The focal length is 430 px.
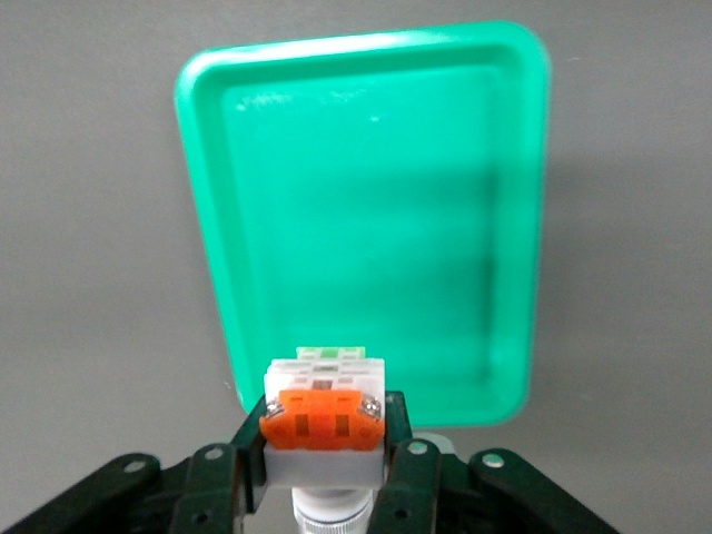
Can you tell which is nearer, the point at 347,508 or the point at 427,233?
the point at 347,508

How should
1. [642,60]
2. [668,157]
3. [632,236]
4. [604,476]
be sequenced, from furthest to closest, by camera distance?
[604,476] → [632,236] → [668,157] → [642,60]

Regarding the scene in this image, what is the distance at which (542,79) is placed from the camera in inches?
11.31

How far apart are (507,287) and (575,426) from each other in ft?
0.61

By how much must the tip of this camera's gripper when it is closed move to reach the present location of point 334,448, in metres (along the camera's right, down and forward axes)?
(0.003, -0.011, -0.039)

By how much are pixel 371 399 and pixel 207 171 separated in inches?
10.18

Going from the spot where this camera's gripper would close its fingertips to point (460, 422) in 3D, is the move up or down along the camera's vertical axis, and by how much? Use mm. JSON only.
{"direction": "down", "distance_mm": 76}

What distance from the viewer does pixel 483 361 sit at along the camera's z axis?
40.4 centimetres

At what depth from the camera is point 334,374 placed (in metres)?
0.13

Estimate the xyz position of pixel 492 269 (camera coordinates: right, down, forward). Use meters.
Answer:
(0.114, -0.002, 0.370)

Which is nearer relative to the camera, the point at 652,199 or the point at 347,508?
the point at 347,508

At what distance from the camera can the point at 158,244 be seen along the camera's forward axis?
1.246 ft

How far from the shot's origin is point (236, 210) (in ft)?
1.18

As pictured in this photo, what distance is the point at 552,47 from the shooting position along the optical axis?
1.007 feet

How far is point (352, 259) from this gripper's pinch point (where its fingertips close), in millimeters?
222

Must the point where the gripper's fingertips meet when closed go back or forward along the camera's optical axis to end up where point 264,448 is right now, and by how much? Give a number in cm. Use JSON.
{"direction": "back", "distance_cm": 3.3}

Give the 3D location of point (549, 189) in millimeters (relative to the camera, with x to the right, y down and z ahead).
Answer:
(152, -66, 345)

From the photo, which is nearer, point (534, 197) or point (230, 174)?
point (534, 197)

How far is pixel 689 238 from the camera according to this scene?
1.154 feet

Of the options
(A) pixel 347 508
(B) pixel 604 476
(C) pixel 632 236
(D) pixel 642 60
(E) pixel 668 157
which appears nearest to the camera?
(A) pixel 347 508

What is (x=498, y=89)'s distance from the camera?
317 millimetres

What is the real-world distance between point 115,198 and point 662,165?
0.45 meters

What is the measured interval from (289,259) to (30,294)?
0.839 ft

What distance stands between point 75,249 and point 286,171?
0.690ft

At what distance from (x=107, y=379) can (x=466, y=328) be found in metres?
0.36

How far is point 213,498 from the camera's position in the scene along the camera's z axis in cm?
9.0

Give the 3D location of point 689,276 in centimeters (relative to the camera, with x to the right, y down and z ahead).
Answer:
(28.1, 0.4, 36.3)
